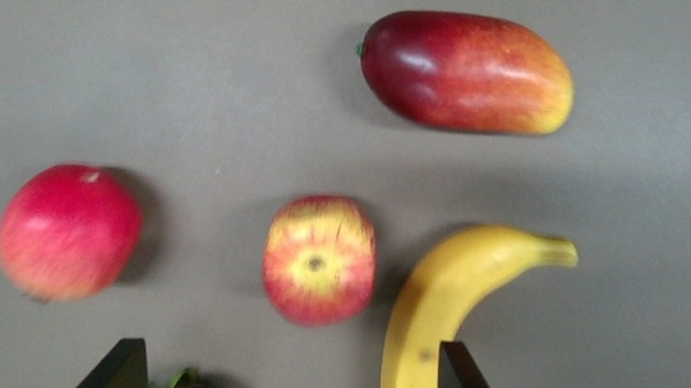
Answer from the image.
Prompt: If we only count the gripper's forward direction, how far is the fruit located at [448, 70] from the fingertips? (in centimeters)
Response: 10.4 cm in the pointing direction.

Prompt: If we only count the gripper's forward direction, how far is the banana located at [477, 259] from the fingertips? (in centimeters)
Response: 12.7 cm in the pointing direction.

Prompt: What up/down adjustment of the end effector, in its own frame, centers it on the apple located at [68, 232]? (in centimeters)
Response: The gripper's vertical error to the apple located at [68, 232], expressed in its own frame, is 2.5 cm up.

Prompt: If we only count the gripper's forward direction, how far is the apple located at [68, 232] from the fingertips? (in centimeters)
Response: 10.5 cm in the pointing direction.

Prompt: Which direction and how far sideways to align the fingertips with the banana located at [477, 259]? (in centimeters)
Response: Probably 10.0 cm to the right.

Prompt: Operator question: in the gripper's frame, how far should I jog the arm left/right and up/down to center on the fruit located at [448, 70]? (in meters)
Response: You'd move 0.076 m to the right and 0.111 m up.

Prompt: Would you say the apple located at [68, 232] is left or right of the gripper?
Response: Left for the apple located at [68, 232].

